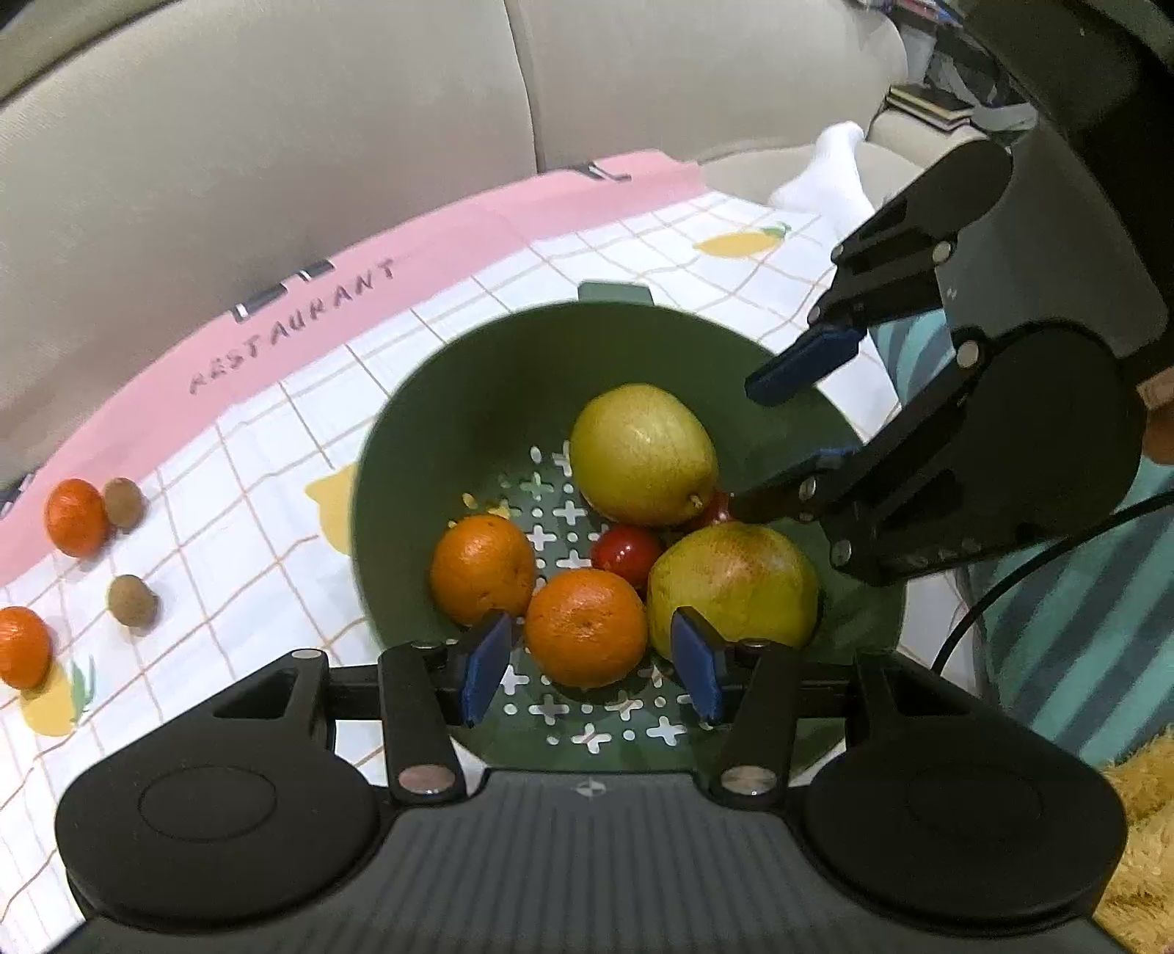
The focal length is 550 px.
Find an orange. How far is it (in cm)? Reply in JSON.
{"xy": [585, 621], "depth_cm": 19.4}
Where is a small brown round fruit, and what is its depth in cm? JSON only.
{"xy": [132, 604], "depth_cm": 19.0}
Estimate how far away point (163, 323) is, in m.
0.304
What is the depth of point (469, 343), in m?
0.205
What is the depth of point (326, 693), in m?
0.084
